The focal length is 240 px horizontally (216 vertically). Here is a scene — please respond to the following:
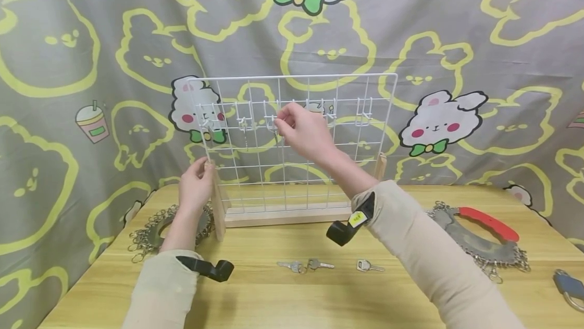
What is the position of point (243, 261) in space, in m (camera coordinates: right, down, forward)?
(-0.097, 0.216, 0.499)

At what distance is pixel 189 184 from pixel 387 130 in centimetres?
46.2

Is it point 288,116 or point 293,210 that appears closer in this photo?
point 288,116

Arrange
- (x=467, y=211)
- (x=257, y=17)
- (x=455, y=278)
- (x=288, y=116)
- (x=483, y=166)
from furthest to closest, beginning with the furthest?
1. (x=483, y=166)
2. (x=467, y=211)
3. (x=257, y=17)
4. (x=288, y=116)
5. (x=455, y=278)

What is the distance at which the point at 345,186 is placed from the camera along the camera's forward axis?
317 millimetres

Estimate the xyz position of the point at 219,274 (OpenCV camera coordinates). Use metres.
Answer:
(-0.107, 0.179, 0.365)

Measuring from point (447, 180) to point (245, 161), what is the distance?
1.900ft

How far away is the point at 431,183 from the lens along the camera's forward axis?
69.8cm

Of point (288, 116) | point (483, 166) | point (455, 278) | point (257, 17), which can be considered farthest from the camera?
point (483, 166)

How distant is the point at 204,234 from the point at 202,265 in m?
0.204

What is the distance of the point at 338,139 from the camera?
0.634m

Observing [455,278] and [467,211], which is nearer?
[455,278]

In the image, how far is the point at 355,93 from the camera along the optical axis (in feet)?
1.820

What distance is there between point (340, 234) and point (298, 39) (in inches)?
17.13

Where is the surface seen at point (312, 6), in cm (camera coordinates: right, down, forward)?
(4.0, -34.8, 46.8)

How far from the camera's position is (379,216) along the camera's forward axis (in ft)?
0.910

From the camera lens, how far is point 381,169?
0.502m

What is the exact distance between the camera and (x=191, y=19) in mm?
446

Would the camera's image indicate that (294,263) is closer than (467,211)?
Yes

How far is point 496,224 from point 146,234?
2.563 ft

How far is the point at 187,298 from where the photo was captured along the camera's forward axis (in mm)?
324

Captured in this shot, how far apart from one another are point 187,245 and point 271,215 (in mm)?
231

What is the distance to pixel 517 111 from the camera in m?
0.534
